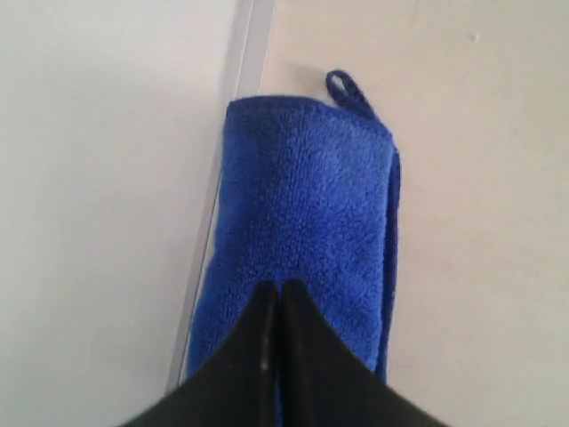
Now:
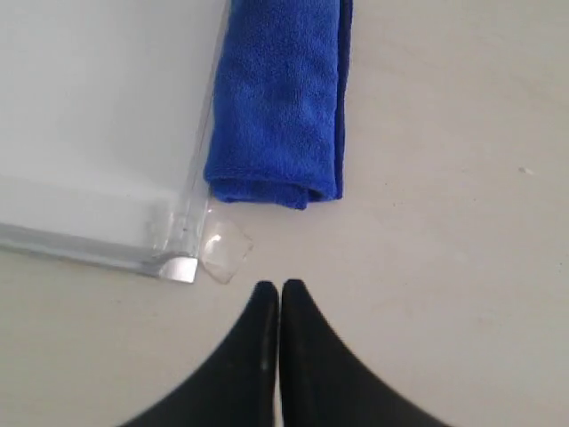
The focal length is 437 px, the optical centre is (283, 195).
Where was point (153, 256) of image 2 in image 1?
out of view
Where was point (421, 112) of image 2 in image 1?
[503, 337]
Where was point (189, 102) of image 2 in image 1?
[143, 346]
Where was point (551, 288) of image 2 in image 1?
out of view
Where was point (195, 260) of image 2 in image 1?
out of view
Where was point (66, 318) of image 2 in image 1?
out of view
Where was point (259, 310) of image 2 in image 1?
on the gripper
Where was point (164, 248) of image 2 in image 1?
out of view
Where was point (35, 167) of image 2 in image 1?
out of view
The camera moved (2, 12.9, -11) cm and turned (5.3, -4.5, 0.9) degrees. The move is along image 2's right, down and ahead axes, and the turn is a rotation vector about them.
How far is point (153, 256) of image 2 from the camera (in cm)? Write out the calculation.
In image 1: out of view, so can't triangulate
Estimated depth: about 25.2 cm
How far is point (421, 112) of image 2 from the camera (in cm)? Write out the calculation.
In image 1: (503, 337)
Lens distortion: small
With the camera's turn undone = (503, 337) rotated by (-5.3, 4.5, -0.9) degrees = (560, 387)
Shift in y = 387 - 112 = 275 px
Pixels from centre = 387 - 195 = 192 px
Depth = (focal length * move down - pixels from centre * move ahead) / shift = (437 * 12.9 - 192 * (-11)) / 275 = (5637.3 - (-2112)) / 275 = 7749.3 / 275 = 28.2 cm
